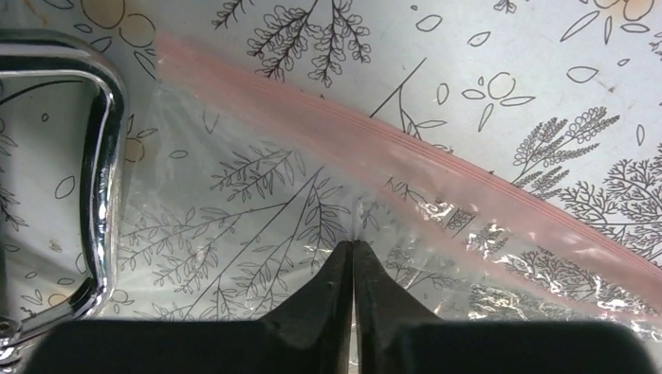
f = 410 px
pixel (x=630, y=289) distance from viewpoint: 6.2 inches
straight-line distance pixel (x=422, y=66) to pixel (x=326, y=205): 2.2 inches
estimated depth of pixel (x=449, y=95): 4.8 inches
